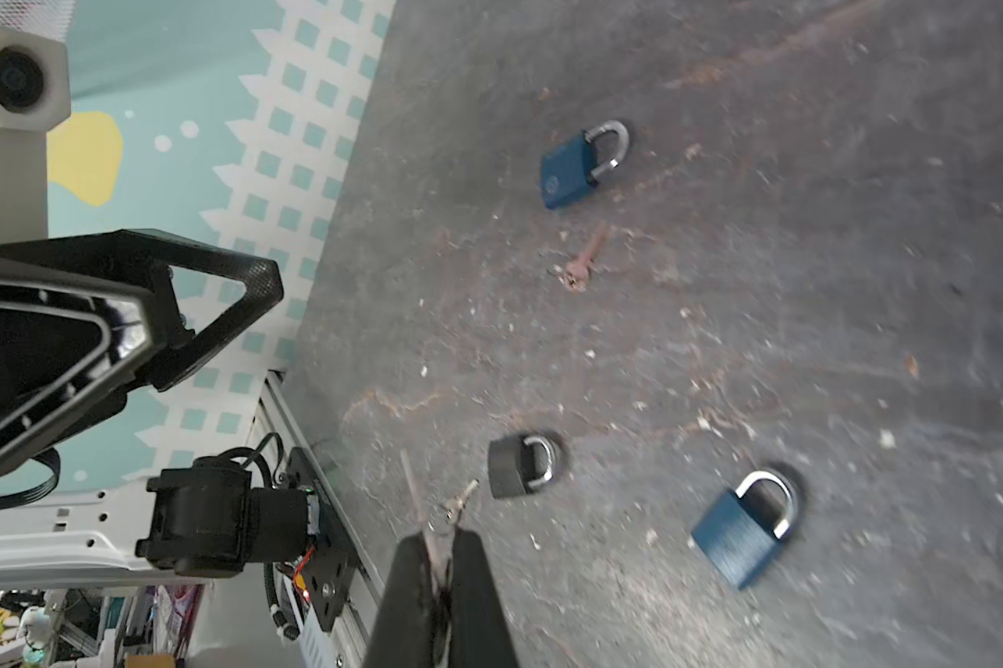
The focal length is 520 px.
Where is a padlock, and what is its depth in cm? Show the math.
Location: (737, 535)
Opposite edges: (712, 563), (790, 484)
Span in the image = sqrt((790 - 712)**2 + (563 - 484)**2) = 111 px
Actual span ~ 4.1 cm
Distance = focal length * actual span / span in the image = 520 * 4.1 / 111 = 19.2 cm
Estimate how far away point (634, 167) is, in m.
0.298
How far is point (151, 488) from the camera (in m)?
0.442
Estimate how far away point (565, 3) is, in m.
0.388
